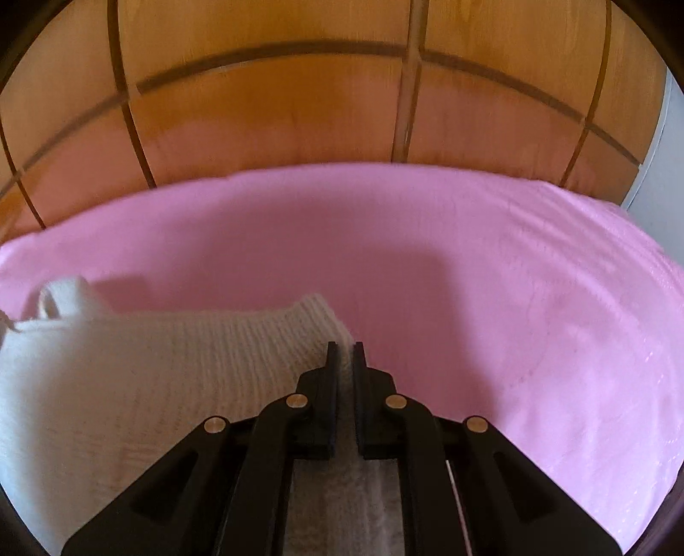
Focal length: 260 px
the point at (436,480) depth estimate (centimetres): 4.7
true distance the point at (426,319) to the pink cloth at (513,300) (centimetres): 8.0
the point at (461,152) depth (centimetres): 33.7
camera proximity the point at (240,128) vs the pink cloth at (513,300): pink cloth at (513,300)
